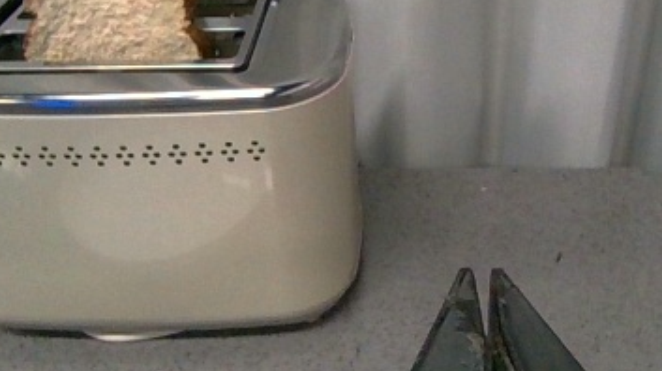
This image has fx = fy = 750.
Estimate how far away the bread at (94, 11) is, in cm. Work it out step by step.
Actual size ≈ 9.2 cm
Edges: (27, 11), (194, 11)
Size in pixels = 194 − 27 = 167 px
Distance from the camera = focal length × actual size ÷ size in pixels = 750 × 9.2 ÷ 167 = 41.3 cm
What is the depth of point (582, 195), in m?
0.596
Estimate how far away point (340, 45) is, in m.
0.417
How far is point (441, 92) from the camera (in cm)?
61.8
